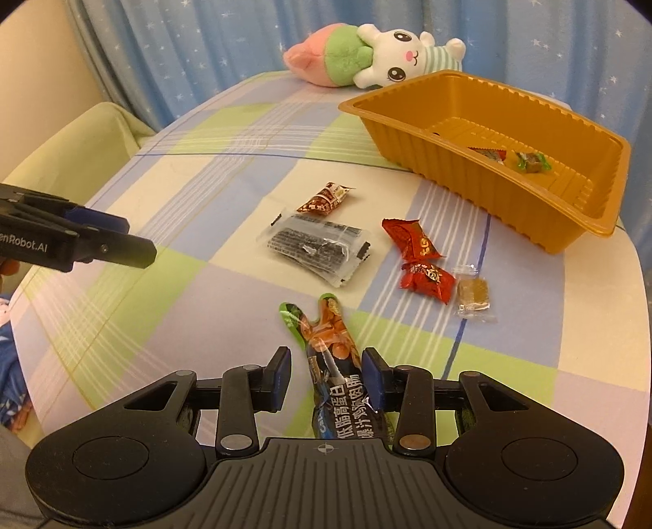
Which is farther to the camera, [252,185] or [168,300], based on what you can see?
[252,185]

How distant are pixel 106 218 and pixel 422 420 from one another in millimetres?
251

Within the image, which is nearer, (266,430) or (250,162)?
(266,430)

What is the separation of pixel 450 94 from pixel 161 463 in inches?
18.11

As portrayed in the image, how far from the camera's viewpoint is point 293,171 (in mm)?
334

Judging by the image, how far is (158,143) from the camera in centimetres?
51.6

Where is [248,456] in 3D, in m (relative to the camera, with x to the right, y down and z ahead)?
(-0.016, 0.036, 0.054)

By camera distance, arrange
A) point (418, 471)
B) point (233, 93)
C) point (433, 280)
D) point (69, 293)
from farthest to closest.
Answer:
1. point (233, 93)
2. point (69, 293)
3. point (433, 280)
4. point (418, 471)

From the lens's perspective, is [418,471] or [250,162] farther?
[250,162]

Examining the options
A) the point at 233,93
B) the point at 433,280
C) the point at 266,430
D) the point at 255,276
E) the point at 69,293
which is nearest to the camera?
the point at 266,430

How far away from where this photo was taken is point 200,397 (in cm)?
8.3

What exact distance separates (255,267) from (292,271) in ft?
0.11

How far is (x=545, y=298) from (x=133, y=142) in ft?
5.06

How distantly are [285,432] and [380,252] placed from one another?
0.15 meters

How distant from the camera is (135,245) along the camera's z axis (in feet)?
0.53

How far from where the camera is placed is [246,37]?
66.9 centimetres

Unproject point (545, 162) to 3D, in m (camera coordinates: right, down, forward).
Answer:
(0.239, -0.131, 0.249)

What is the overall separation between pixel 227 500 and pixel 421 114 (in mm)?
405

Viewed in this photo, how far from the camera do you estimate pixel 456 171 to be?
23.1 cm

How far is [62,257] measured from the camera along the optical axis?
117 mm

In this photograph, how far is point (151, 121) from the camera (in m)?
1.13

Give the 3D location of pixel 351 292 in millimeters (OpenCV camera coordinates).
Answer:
(19, 8, 221)

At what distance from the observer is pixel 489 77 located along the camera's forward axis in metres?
0.52
